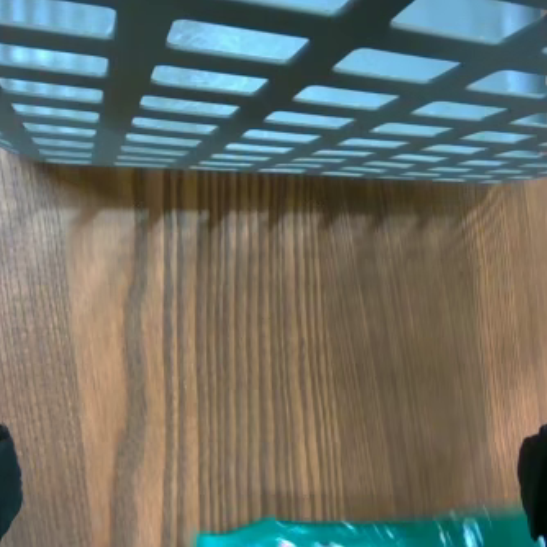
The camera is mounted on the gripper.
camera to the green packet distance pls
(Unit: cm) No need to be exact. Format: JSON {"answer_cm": 36}
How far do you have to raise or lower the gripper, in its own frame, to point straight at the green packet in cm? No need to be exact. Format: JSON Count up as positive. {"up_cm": -25}
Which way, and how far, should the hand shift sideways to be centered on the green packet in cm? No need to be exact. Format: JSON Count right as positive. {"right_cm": 14}
